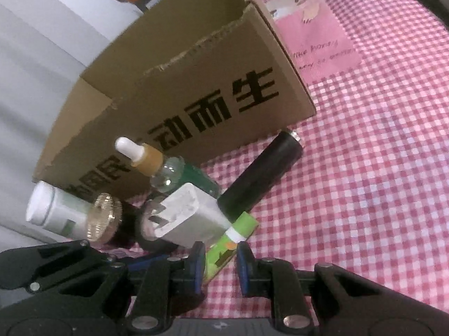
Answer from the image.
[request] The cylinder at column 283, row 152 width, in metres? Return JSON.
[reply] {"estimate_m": 0.022}
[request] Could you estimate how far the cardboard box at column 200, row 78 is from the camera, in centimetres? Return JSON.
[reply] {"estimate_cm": 15.0}
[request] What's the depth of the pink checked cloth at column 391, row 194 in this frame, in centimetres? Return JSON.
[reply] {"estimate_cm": 13.7}
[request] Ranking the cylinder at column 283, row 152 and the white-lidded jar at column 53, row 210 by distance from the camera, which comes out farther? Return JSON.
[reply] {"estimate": "white-lidded jar"}
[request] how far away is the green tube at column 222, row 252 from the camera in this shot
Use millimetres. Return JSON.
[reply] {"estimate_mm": 177}
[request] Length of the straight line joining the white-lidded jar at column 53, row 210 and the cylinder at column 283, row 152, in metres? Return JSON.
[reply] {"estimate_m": 0.233}
